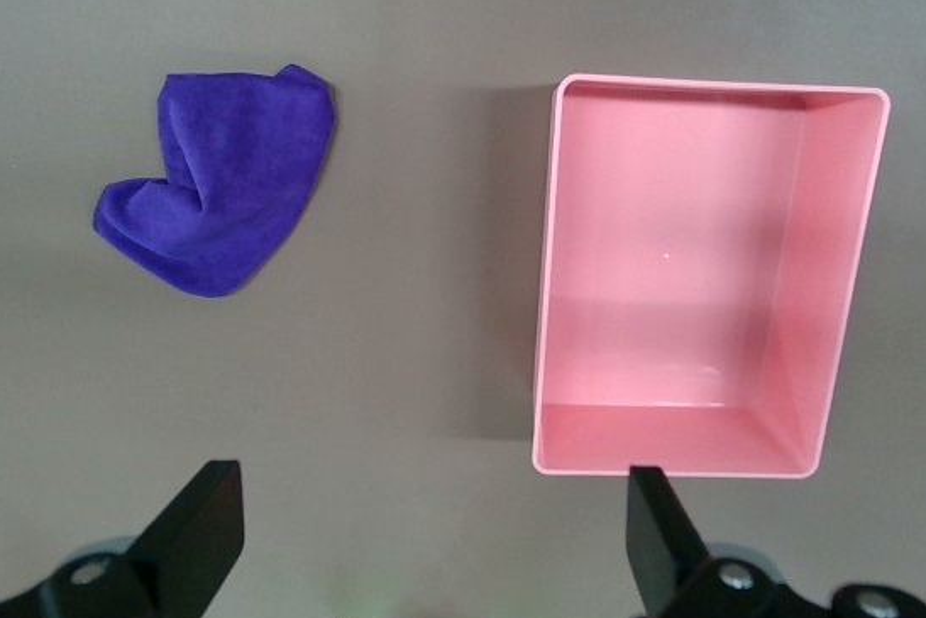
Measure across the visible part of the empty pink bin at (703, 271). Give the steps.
Physical span ≈ 32.5 cm
Edge pixels: (698, 474), (722, 83)
Span in pixels = √((722 − 698)² + (474 − 83)²) = 392 px
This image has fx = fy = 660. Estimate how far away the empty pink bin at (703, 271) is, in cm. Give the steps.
Distance from the camera = focal length × physical span ÷ span in pixels = 660 × 32.5 ÷ 392 = 54.7 cm
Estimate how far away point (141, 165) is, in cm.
56.5
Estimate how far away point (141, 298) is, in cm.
59.6
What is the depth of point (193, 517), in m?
0.124
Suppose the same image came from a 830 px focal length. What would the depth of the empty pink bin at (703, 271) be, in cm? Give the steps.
Distance from the camera = focal length × physical span ÷ span in pixels = 830 × 32.5 ÷ 392 = 68.8 cm
